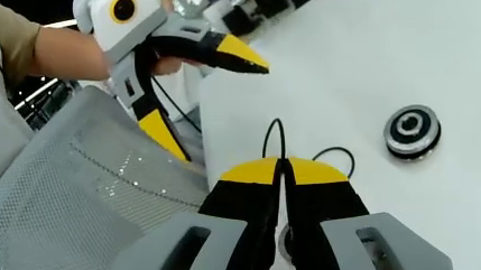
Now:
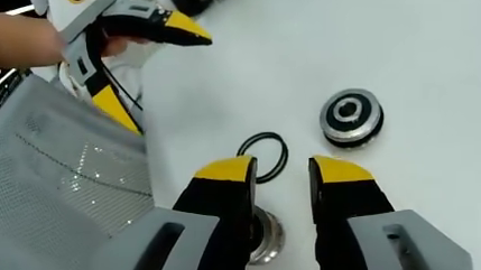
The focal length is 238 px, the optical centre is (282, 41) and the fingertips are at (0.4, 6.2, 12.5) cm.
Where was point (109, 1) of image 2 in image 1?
[159, 21]
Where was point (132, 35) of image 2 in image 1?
[184, 57]
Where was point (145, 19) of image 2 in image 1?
[196, 42]
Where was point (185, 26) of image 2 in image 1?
[239, 52]
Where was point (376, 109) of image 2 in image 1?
[434, 123]
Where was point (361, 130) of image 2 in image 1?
[421, 143]
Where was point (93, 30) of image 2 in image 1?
[142, 50]
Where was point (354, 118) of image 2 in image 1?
[415, 131]
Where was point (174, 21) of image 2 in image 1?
[227, 46]
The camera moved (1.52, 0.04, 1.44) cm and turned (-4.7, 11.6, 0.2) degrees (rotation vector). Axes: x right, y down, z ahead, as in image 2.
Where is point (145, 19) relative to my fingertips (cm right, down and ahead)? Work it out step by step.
Same point in image 1: (196, 42)
Lens distortion: too large to triangulate
Estimated depth ≈ 19.9 cm
Right of the camera ≈ -13.1 cm
Down from the camera ≈ -2.1 cm
Offset = (right, down, depth) − fingertips = (-13.1, -2.1, 19.9) − (0.4, 6.2, 12.5) = (-13.5, -8.3, 7.4) cm
If I closed now, would that point be between the fingertips? no
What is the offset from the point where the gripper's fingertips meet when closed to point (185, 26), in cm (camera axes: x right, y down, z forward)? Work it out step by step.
Same point in image 1: (239, 52)
Lens distortion: too large to triangulate
Estimated depth ≈ 19.9 cm
Right of the camera ≈ -8.6 cm
Down from the camera ≈ -1.3 cm
Offset = (right, down, depth) − fingertips = (-8.6, -1.3, 19.9) − (0.4, 6.2, 12.5) = (-9.0, -7.5, 7.4) cm
If I closed now, would that point be between the fingertips? no
